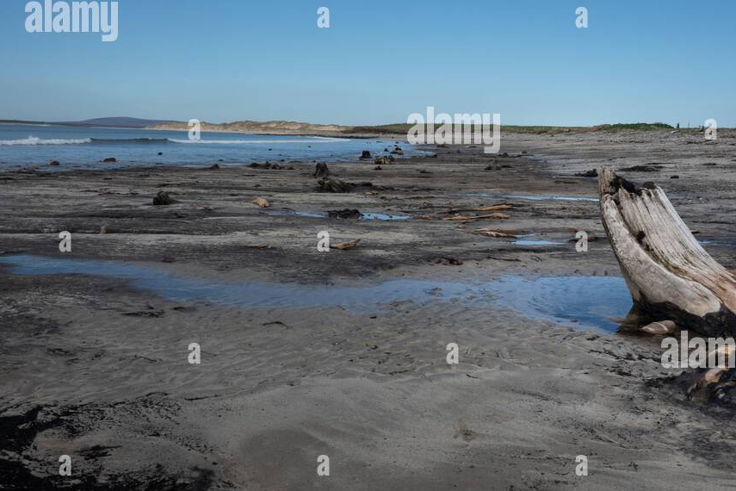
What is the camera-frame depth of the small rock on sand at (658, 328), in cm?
698.0
